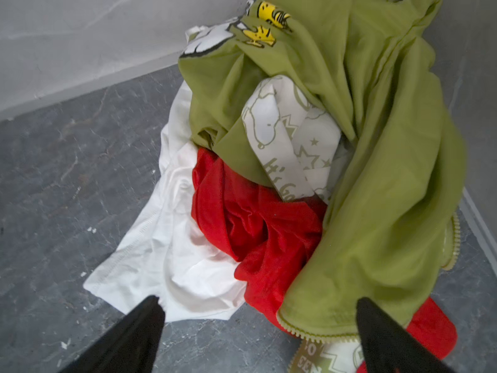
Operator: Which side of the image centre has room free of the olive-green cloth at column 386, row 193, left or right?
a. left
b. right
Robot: a.
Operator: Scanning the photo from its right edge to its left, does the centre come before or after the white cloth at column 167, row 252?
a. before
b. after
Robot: a.
